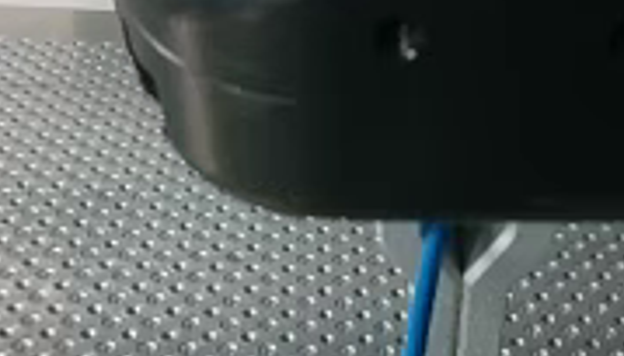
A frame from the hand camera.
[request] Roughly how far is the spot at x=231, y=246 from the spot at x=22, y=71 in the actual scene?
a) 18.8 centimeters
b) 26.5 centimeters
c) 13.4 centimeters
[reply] b) 26.5 centimeters
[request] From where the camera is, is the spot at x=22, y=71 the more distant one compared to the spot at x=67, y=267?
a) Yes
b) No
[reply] a) Yes
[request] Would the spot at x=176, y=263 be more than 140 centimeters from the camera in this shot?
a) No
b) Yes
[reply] a) No
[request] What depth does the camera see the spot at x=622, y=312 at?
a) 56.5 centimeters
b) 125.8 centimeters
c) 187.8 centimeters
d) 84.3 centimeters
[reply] a) 56.5 centimeters
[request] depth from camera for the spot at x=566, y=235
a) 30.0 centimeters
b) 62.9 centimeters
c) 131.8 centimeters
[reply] b) 62.9 centimeters
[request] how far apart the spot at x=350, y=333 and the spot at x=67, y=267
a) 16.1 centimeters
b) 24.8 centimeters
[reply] a) 16.1 centimeters
